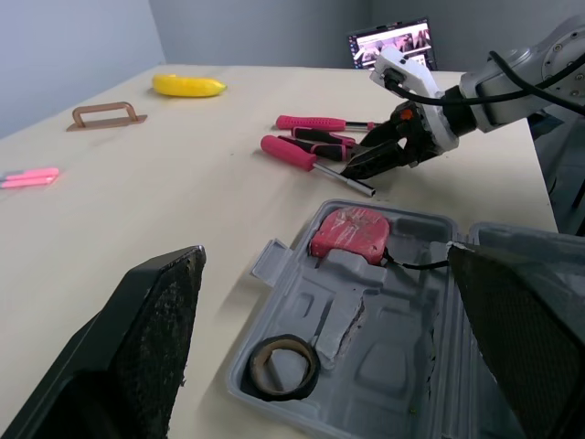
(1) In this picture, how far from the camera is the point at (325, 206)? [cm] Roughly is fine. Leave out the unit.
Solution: 34
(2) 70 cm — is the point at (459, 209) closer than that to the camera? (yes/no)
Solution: Yes.
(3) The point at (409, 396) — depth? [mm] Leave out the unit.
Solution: 198
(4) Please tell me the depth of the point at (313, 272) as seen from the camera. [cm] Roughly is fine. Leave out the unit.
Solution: 28
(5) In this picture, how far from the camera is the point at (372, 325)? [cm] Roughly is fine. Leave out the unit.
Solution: 24
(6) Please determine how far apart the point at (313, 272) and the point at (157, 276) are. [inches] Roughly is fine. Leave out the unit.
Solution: 8
